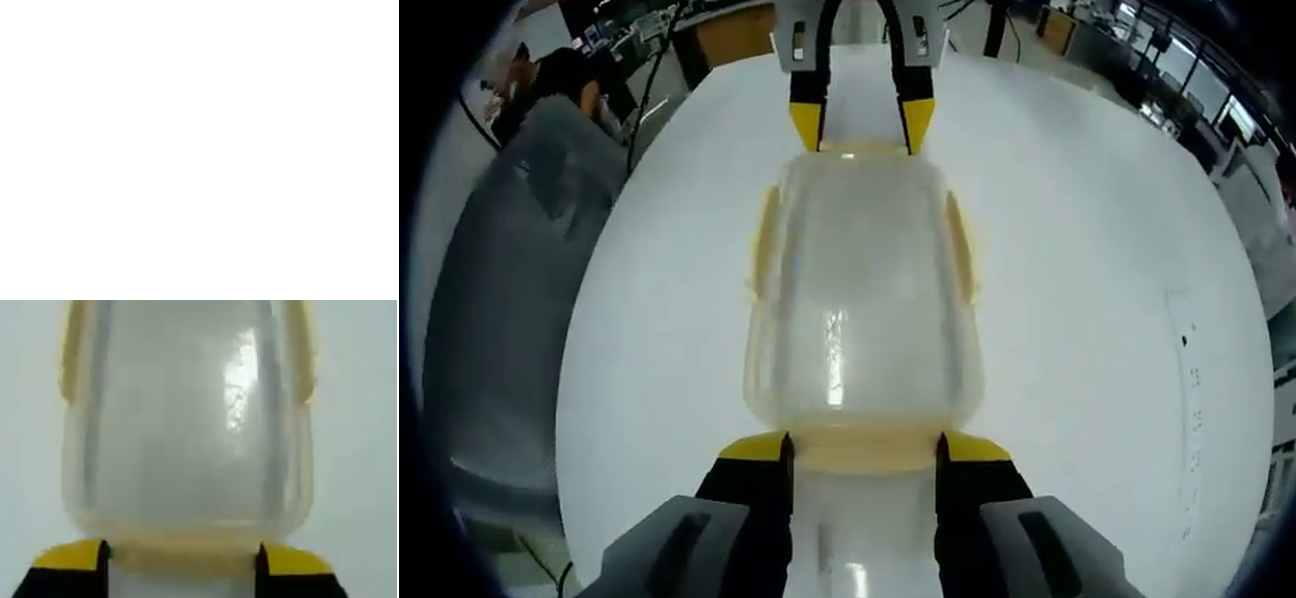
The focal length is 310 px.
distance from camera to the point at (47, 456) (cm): 16
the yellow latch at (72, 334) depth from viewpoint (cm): 14
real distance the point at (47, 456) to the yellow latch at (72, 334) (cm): 7
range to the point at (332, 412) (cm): 17
